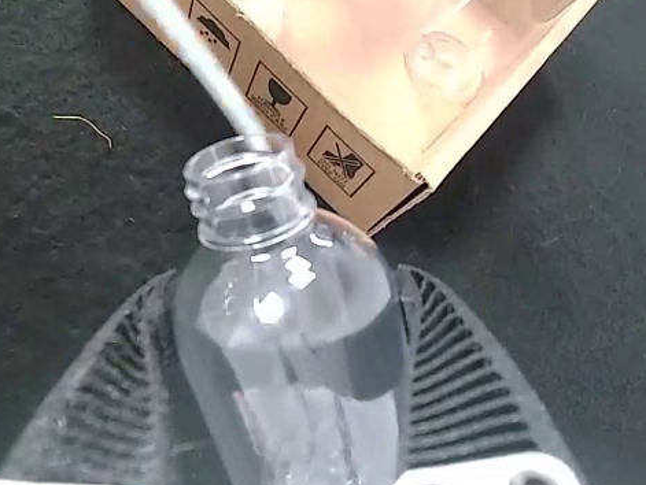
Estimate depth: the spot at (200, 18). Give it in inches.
approx. 8.3 inches
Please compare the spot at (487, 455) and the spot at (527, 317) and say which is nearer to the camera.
the spot at (487, 455)
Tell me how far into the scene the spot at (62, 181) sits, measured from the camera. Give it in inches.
approx. 8.3 inches
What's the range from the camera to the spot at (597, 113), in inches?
approx. 12.1 inches
